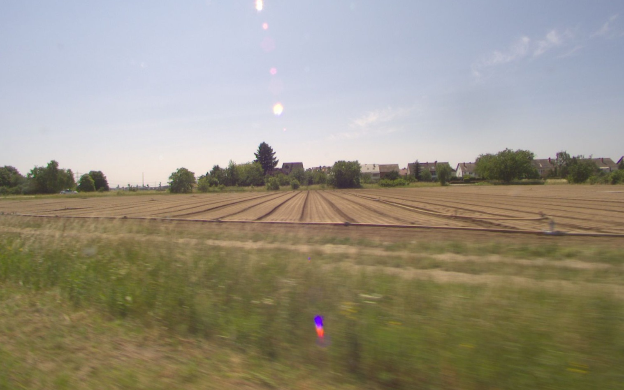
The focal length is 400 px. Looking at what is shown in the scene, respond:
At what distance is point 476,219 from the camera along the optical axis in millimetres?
17070

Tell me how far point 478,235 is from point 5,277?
11054 mm

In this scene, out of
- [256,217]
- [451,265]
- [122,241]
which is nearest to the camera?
[451,265]

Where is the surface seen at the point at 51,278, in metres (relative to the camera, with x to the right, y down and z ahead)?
(-4.28, 1.31, 6.45)

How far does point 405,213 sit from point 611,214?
900 centimetres

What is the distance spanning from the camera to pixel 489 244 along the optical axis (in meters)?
8.54

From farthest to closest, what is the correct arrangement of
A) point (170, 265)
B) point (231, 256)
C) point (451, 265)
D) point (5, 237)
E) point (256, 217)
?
point (256, 217) → point (5, 237) → point (451, 265) → point (170, 265) → point (231, 256)

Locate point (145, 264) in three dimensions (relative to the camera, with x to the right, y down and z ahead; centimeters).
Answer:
(-239, 96, 568)

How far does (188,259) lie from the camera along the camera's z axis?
6.01 metres

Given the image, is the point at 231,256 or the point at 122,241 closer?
the point at 231,256

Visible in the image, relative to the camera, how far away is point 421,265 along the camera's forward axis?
703 centimetres

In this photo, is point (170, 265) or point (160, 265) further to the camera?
point (170, 265)

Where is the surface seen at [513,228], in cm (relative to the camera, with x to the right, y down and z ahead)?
(677, 109, 1393)

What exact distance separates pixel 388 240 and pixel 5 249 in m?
8.58

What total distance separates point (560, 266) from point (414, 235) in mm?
4473

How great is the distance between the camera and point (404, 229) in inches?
516

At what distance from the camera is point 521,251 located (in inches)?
330

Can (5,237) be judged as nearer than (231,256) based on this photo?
No

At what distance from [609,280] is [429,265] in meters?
2.48

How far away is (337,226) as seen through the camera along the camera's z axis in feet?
47.0

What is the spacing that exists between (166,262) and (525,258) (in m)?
6.42

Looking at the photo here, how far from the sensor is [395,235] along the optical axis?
11.1 meters

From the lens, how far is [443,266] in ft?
23.0
